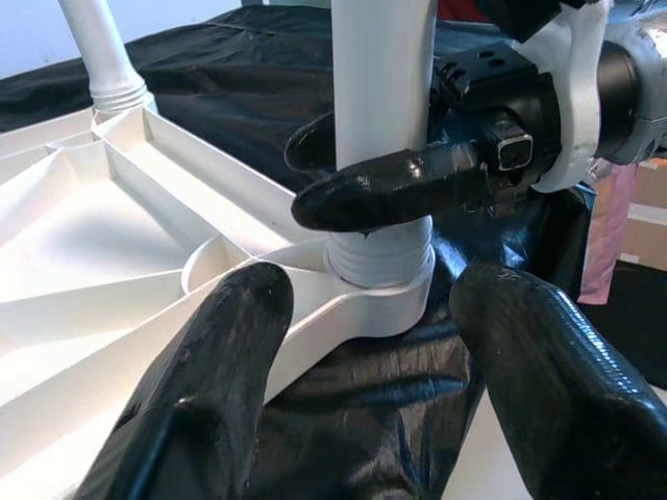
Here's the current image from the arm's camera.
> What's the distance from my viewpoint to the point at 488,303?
Approx. 8.8 cm
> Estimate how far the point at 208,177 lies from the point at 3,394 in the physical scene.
Approx. 17.0 cm
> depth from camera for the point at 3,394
Approx. 16.6 cm
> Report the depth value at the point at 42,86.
Approx. 44.9 cm
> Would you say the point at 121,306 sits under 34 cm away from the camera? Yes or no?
Yes
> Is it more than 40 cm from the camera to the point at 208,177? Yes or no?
No
